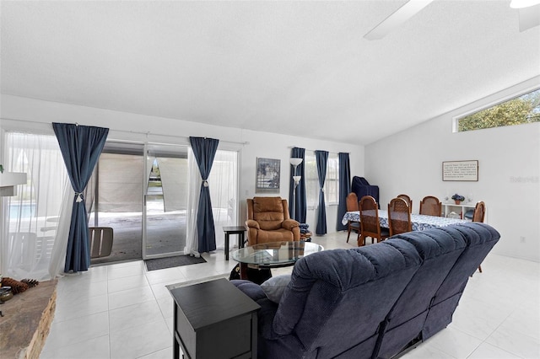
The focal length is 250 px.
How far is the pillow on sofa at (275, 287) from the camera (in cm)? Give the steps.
Endpoints: (289, 274), (275, 303)
Real size ≈ 18.2 cm
Apparent size = √((289 - 275)² + (303 - 274)²) = 32 px
Depth = focal length · real size / apparent size = 250 · 18.2 / 32 = 142.2 cm
